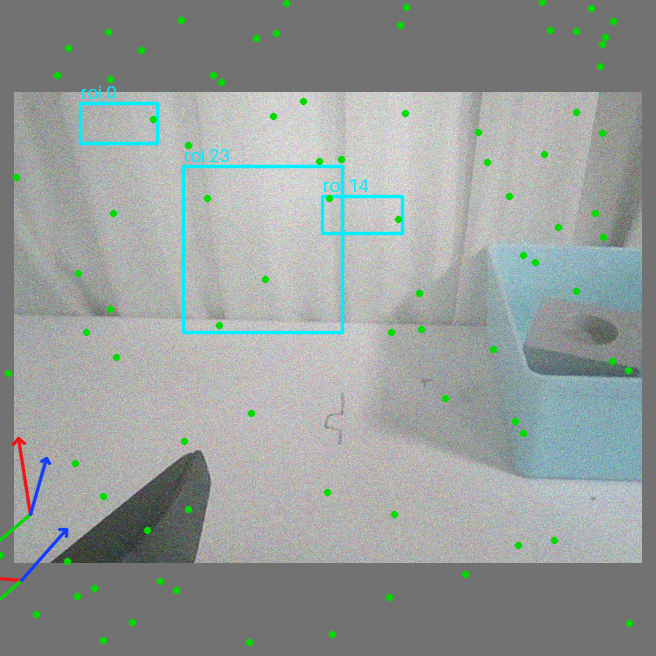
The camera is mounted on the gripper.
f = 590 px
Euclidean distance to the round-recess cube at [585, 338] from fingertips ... 42.3 cm
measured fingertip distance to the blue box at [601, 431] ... 35.9 cm
